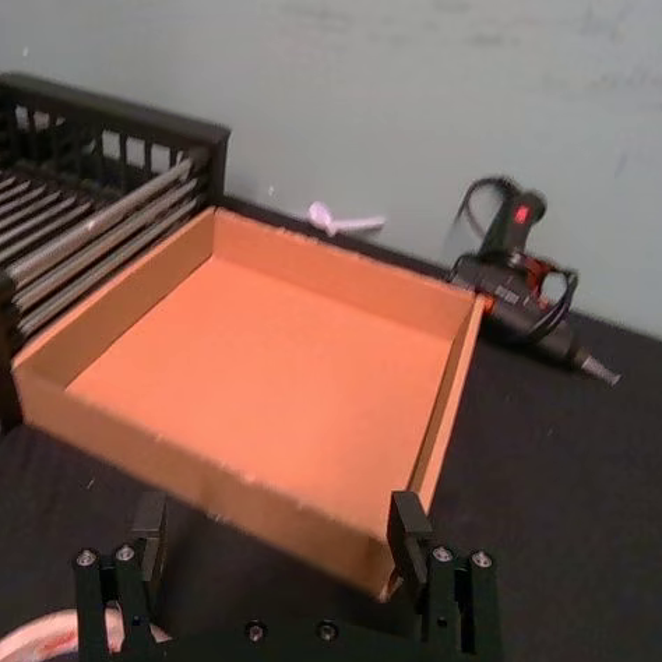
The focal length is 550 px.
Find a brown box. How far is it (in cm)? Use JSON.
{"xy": [271, 373], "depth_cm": 33.0}
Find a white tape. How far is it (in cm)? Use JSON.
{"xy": [48, 638], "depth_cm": 19.6}
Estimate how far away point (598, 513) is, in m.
0.28
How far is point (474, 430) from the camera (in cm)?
31.2
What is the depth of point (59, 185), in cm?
46.5
